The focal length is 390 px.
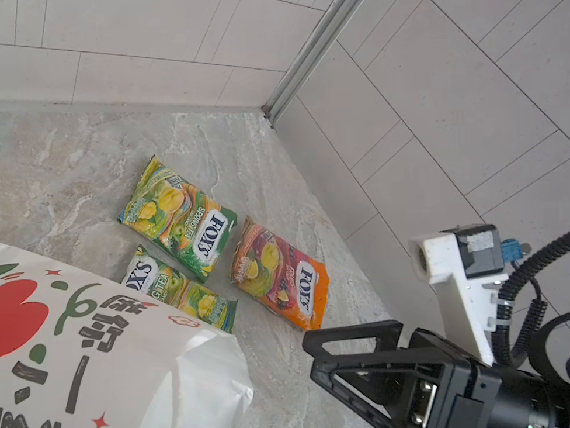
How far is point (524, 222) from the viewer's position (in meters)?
0.678

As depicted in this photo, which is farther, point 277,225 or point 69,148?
point 277,225

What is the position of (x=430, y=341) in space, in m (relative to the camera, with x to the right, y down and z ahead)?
(0.096, 0.085, 0.308)

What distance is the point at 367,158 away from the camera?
0.810m

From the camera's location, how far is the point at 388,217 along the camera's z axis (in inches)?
31.32

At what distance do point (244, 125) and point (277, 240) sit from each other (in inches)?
11.11

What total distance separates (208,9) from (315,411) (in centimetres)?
57.9

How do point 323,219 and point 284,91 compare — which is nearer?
point 323,219

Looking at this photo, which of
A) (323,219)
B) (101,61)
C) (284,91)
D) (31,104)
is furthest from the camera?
(284,91)

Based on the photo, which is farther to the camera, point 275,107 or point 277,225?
point 275,107

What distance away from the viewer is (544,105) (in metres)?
0.655

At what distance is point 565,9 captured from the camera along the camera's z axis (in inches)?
25.08

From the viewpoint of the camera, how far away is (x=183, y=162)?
64.6 cm

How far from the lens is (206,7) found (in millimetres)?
634

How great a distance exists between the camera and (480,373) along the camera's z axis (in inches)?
11.26

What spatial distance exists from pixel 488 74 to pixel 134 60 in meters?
0.524

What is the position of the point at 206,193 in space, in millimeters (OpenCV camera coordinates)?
(-132, -30, 640)

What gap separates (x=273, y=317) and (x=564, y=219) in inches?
15.80

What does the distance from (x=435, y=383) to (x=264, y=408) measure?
267 millimetres

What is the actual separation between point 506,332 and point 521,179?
1.369 ft

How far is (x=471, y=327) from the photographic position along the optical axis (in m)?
0.298

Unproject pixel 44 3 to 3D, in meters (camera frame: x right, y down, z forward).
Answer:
(-0.309, -0.258, 0.466)

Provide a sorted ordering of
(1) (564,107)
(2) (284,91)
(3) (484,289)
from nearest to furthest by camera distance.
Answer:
1. (3) (484,289)
2. (1) (564,107)
3. (2) (284,91)
